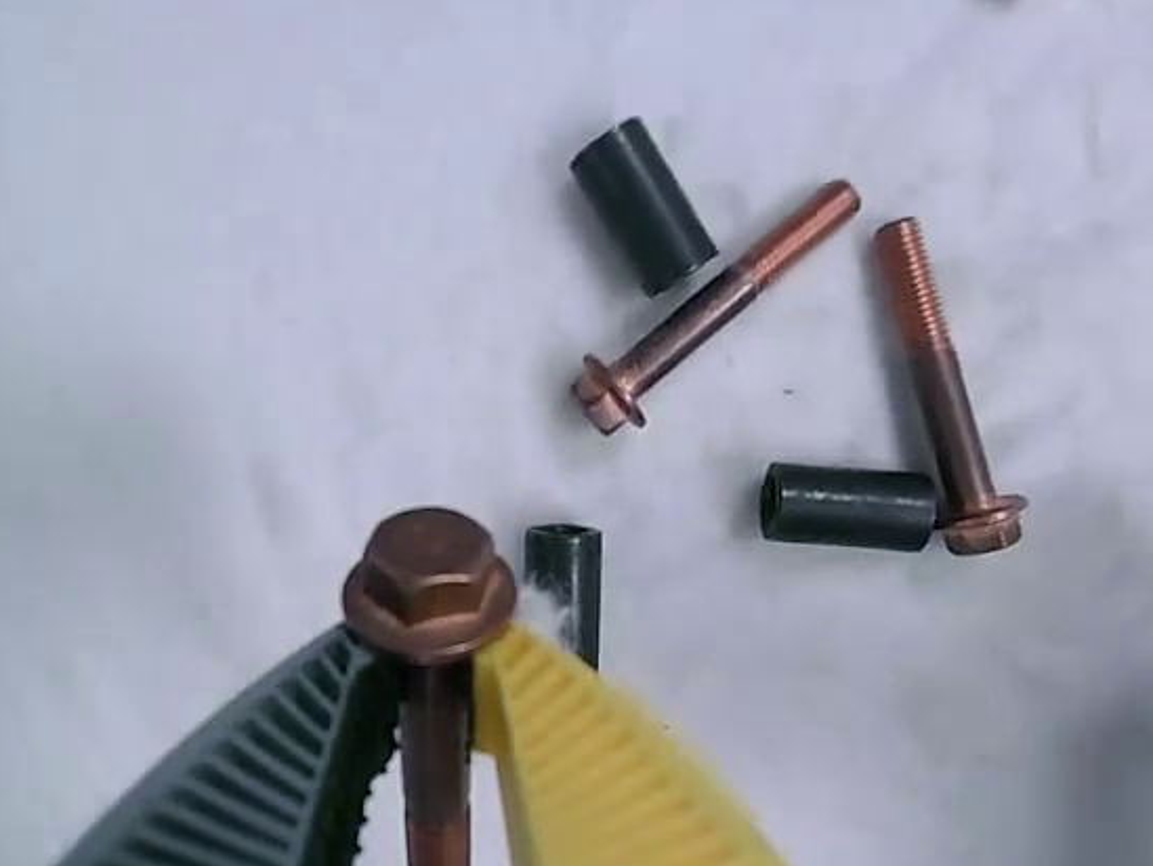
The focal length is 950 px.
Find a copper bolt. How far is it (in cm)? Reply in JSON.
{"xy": [610, 392], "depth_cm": 20.6}
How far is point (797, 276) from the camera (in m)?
0.214
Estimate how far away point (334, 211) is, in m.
0.219
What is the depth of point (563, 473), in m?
0.225
